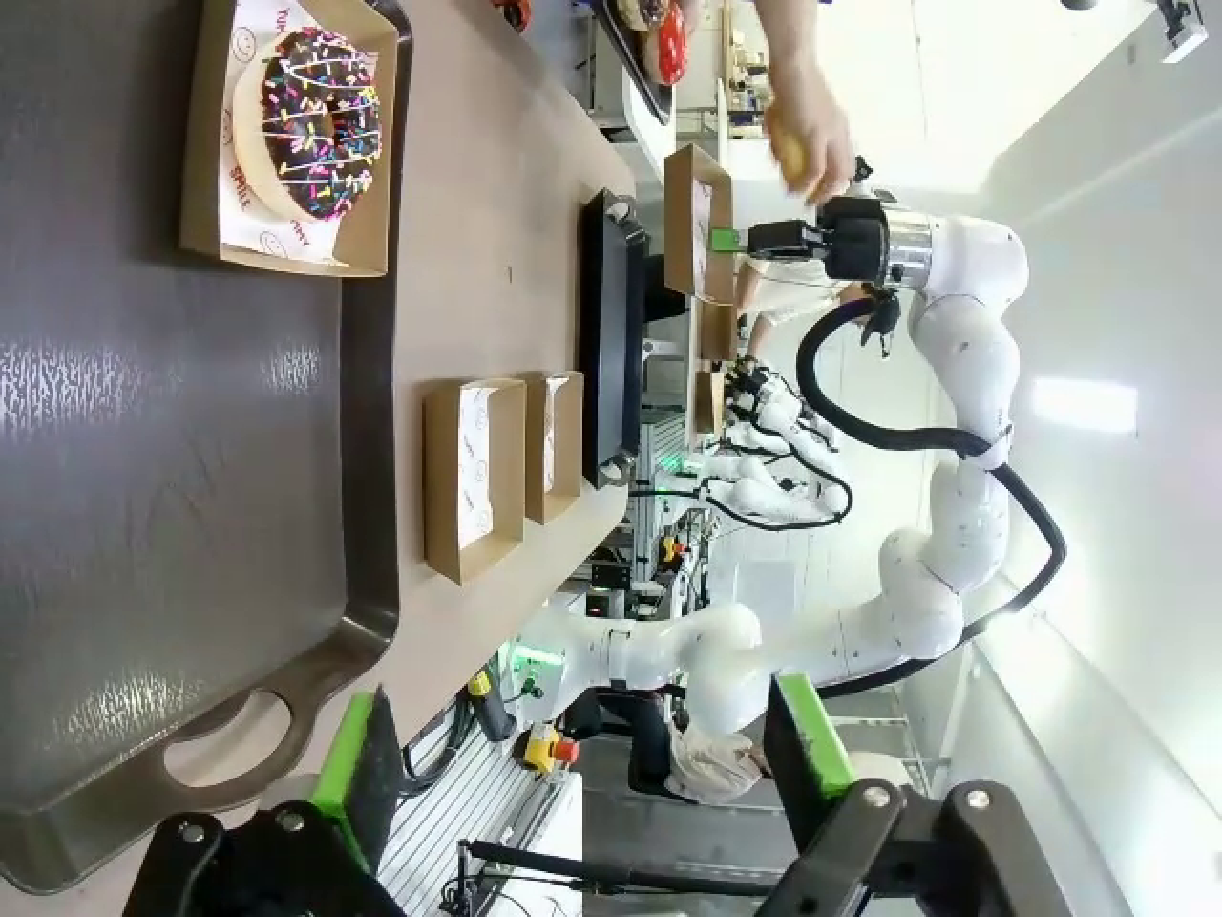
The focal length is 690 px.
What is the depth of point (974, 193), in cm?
373.1
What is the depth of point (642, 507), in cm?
279.9
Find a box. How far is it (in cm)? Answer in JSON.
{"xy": [506, 467], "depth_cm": 60.2}
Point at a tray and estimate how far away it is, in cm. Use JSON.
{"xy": [201, 553], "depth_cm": 27.5}
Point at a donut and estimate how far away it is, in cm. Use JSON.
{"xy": [308, 125], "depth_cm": 25.5}
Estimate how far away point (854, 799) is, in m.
0.095
